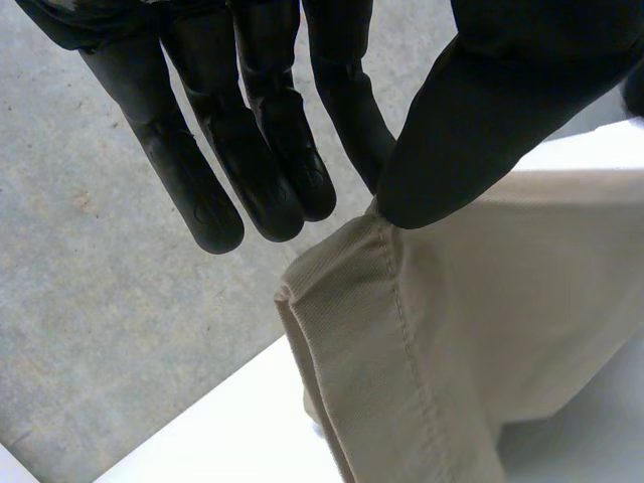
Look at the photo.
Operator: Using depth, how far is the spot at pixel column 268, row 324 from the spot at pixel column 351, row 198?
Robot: About 30.9 cm
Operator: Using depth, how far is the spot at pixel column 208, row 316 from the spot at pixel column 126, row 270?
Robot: About 16.7 cm
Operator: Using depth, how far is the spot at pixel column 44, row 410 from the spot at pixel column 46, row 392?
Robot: About 2.9 cm
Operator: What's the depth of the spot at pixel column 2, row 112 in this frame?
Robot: About 61.5 cm
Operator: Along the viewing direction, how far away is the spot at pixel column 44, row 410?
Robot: About 65.8 cm
